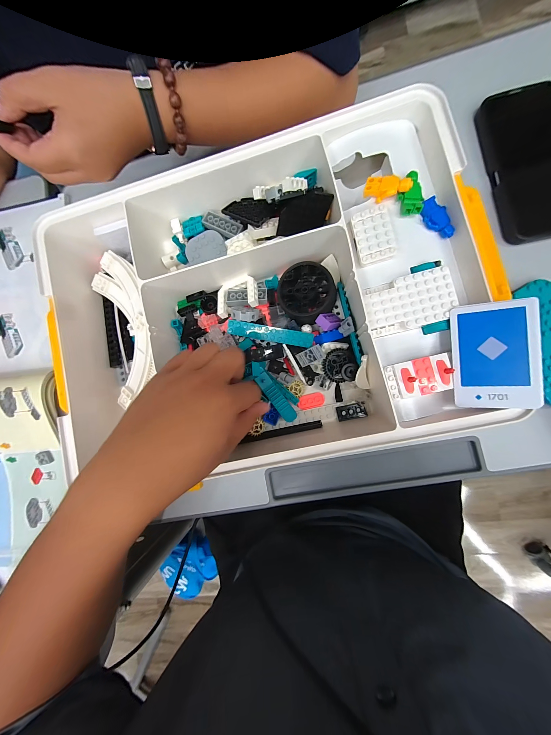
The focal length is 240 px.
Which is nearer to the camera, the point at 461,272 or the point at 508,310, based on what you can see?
the point at 508,310

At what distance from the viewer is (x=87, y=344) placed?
272 mm

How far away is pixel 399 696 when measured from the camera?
0.155 metres

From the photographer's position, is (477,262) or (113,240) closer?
(477,262)

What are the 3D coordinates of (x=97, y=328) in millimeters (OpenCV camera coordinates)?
(-211, -47, 289)

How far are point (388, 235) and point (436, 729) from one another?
0.338 metres

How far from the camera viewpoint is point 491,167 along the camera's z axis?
276 mm

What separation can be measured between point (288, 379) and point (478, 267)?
199 mm

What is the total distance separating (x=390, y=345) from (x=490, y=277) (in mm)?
94

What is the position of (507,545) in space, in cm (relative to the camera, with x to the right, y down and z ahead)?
(76.8, 58.7, 80.8)

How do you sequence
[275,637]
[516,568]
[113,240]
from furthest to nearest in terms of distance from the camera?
[516,568]
[113,240]
[275,637]

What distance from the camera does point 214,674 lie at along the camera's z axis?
194 millimetres

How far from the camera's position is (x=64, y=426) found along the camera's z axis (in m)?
0.242

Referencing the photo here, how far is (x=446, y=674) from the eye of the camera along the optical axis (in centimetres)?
16.7

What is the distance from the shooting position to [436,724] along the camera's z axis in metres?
0.144

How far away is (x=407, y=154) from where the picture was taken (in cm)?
24.0

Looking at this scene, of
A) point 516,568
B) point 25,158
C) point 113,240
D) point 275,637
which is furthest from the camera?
point 516,568

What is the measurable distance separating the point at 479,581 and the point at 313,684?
100.8 cm

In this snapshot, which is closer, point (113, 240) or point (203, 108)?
point (203, 108)

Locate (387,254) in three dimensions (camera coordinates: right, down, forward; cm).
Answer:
(10.2, -10.3, 22.3)

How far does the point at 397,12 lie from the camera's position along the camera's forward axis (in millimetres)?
890

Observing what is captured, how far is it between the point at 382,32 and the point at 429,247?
4.410 ft

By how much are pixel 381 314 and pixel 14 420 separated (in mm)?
440
